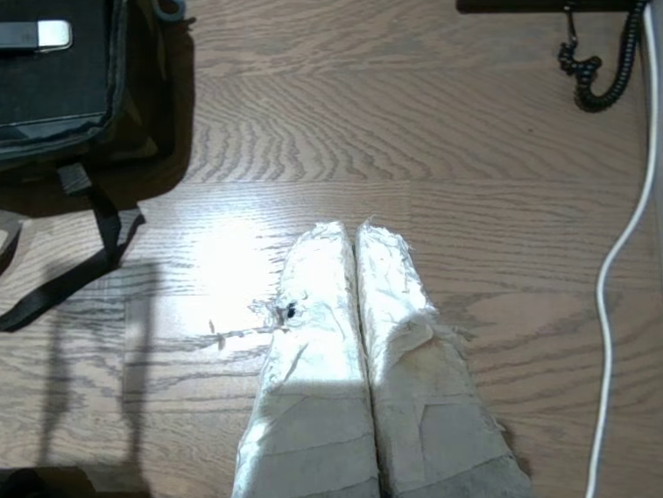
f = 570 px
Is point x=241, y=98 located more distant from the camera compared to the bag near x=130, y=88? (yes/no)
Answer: yes
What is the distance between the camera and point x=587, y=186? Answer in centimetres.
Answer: approx. 66.1 cm
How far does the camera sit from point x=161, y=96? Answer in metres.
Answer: approx. 0.630 m
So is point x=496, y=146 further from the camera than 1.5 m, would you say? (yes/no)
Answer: no
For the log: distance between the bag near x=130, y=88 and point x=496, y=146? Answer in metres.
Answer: approx. 0.410 m
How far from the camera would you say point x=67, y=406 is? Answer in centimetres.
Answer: approx. 61.7 cm
